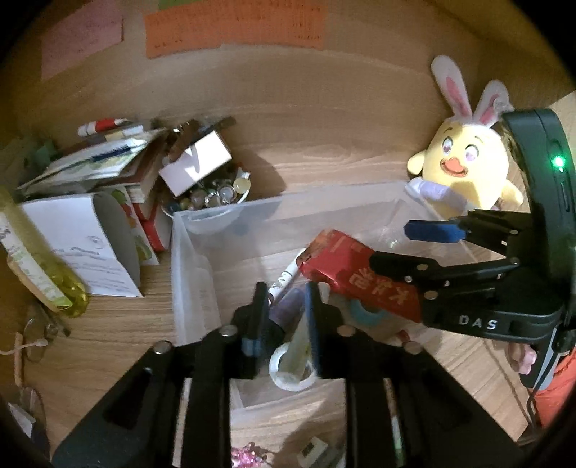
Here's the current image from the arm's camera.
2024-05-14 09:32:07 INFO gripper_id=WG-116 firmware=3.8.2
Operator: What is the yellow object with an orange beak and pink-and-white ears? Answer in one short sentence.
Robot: It is a toy chick wearing bunny ears.
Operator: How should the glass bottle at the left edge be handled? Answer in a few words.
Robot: Gently, keeping it upright
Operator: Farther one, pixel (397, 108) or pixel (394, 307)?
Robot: pixel (397, 108)
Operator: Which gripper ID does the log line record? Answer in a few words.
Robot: Gripper ID WG-116
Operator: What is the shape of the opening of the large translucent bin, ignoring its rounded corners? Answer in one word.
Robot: Rectangular
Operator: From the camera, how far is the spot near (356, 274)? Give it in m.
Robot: 0.193 m
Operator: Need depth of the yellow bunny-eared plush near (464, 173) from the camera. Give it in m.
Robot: 0.227 m
